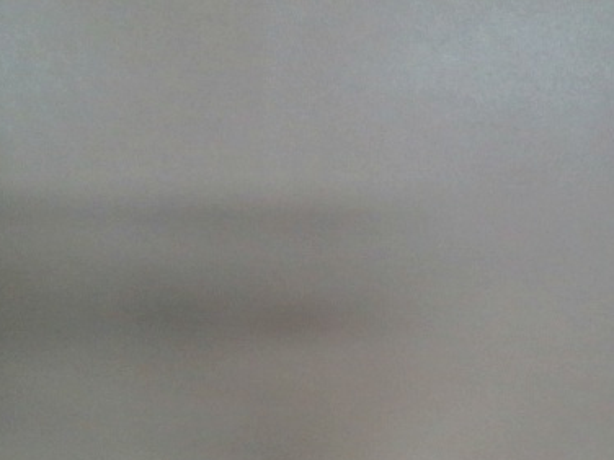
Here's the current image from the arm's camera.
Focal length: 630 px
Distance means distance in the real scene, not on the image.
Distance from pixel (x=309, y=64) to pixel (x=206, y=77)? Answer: Looks like 3.8 inches.
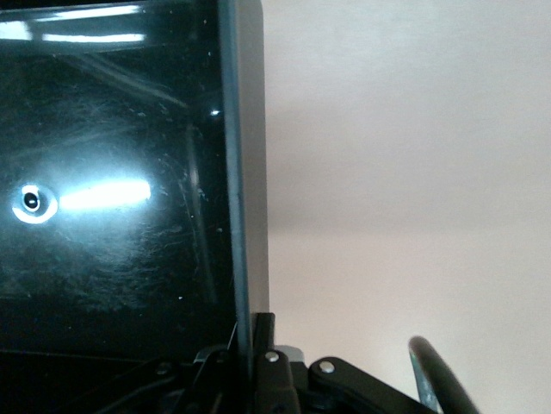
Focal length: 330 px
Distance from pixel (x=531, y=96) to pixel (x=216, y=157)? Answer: Looks like 13.8 inches.
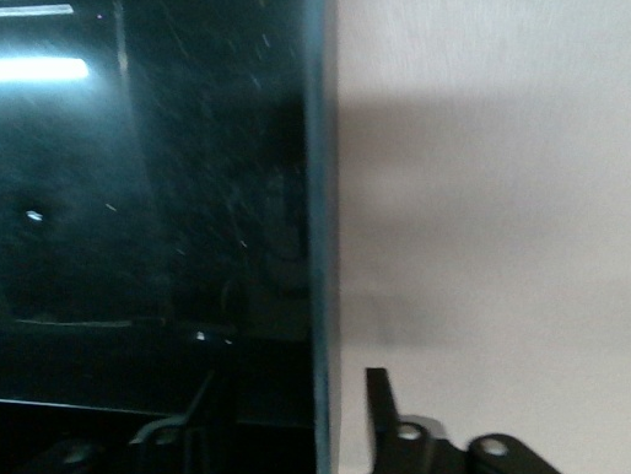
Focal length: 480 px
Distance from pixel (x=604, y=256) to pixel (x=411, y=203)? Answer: Looks like 3.5 inches.
